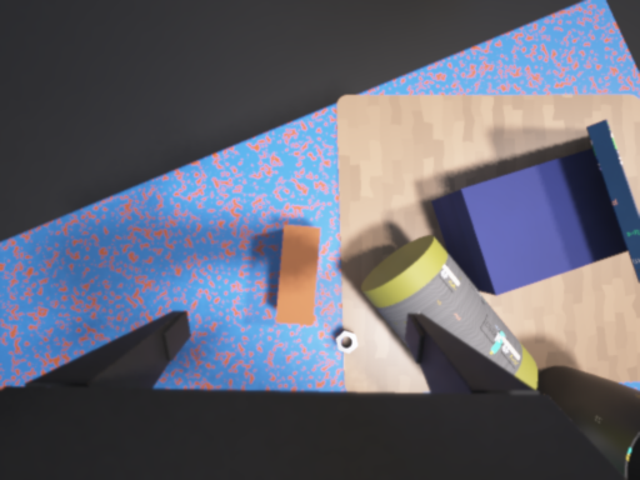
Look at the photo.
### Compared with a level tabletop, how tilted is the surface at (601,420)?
88°

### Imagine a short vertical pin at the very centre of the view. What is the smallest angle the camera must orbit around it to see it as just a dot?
3°

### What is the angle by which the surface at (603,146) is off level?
52°

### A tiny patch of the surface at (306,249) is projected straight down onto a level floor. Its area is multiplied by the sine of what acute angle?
90°

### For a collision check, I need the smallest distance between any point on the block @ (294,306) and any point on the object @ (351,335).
3 cm

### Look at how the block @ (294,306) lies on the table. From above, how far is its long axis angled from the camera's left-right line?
85°

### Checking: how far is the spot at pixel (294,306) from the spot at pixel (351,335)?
6 cm

